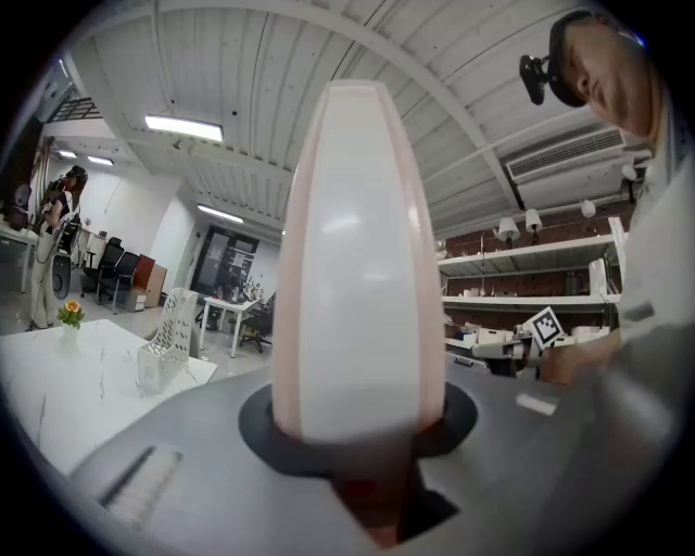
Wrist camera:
In camera coordinates, the spot at <272, 283> has a depth of 5.35 m.
From the lens, the spot at <485, 251> is about 1.89 m away.
The estimated distance from the spot at <272, 283> to the spot at <257, 264> is 0.84 m.
The difference in camera distance, the spot at <232, 234> minus the spot at <224, 164>, is 2.83 m.
Taking the spot at <253, 300> as the reference, the spot at <257, 264> is farther away by 1.79 m.
